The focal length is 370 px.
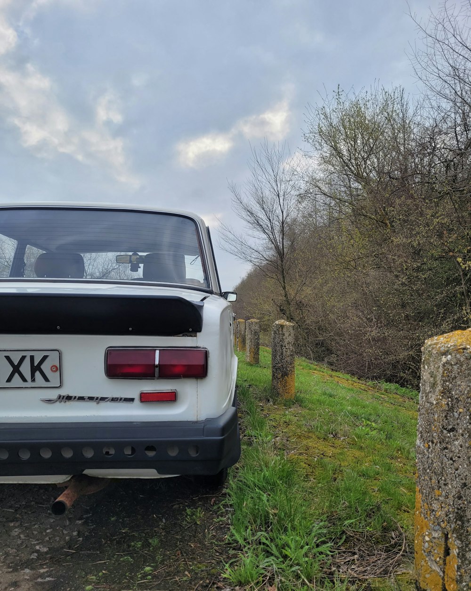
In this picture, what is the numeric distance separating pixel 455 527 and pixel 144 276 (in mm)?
2220

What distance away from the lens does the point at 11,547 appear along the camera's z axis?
2.04 meters

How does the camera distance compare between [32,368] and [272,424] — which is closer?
[32,368]

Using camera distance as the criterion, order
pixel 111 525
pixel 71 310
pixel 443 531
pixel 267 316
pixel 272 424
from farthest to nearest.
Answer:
pixel 267 316 → pixel 272 424 → pixel 111 525 → pixel 71 310 → pixel 443 531

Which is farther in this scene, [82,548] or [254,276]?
[254,276]

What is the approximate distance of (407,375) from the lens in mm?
9672

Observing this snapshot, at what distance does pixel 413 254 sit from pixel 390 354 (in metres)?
2.60

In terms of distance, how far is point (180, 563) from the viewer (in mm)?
1943

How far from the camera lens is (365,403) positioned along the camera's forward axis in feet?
19.3

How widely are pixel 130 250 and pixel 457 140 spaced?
7894 millimetres

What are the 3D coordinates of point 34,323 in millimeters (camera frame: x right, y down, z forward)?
(-982, 134, 1805)

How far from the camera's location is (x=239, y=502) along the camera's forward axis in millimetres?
2352

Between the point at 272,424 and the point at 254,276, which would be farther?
the point at 254,276

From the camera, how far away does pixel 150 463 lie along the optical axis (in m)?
1.86

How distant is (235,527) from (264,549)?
0.23 metres

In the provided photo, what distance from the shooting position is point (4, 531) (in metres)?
2.19

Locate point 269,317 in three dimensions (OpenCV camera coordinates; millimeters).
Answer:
(1748, 1137, 19203)

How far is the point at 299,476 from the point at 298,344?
14735 millimetres

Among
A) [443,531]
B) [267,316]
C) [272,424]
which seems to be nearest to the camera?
[443,531]

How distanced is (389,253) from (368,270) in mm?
903

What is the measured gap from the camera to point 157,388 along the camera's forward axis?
1.94m

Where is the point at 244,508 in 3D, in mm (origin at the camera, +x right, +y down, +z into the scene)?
(53, 1301, 2258)

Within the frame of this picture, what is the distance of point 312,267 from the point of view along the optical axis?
16781 mm
